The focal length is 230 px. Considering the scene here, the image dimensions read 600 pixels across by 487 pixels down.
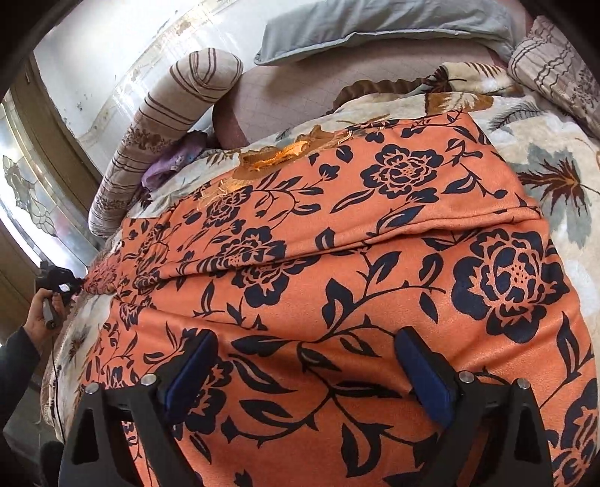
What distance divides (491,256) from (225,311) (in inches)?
6.83

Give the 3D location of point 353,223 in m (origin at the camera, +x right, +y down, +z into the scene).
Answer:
(0.034, -0.027, 0.153)

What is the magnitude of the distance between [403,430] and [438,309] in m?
0.06

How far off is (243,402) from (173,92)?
0.51m

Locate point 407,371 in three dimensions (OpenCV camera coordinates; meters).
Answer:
(0.045, 0.046, 0.085)

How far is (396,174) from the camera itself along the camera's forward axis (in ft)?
0.55

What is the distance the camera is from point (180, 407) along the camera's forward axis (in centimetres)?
6.4

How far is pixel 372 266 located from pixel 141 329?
0.676 feet

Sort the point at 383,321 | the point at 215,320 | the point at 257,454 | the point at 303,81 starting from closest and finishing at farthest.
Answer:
the point at 257,454
the point at 383,321
the point at 215,320
the point at 303,81

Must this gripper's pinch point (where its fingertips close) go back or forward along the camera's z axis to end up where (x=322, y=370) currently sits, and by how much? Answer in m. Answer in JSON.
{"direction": "back", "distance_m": 0.032}

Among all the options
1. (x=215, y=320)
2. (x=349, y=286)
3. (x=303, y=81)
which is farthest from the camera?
(x=303, y=81)

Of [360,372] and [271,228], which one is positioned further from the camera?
[271,228]

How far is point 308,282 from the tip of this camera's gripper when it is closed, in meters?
0.03

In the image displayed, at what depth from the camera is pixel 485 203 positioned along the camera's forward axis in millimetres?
110

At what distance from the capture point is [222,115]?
0.45 meters

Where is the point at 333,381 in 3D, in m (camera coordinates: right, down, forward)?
(0.013, 0.053, 0.094)

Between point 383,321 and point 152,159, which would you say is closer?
point 383,321

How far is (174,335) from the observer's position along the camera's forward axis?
5.74 inches

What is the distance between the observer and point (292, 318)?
0.428 feet

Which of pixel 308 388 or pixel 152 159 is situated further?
pixel 152 159

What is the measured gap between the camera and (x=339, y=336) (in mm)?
113

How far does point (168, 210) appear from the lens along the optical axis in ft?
1.14

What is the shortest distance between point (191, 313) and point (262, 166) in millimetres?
214

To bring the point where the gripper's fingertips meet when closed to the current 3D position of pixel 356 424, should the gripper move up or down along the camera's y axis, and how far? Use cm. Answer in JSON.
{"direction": "down", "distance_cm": 2.8}

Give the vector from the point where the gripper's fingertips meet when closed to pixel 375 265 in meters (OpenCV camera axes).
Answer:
(0.041, -0.036, 0.002)

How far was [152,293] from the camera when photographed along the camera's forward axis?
22.2 centimetres

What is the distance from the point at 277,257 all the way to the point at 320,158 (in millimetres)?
127
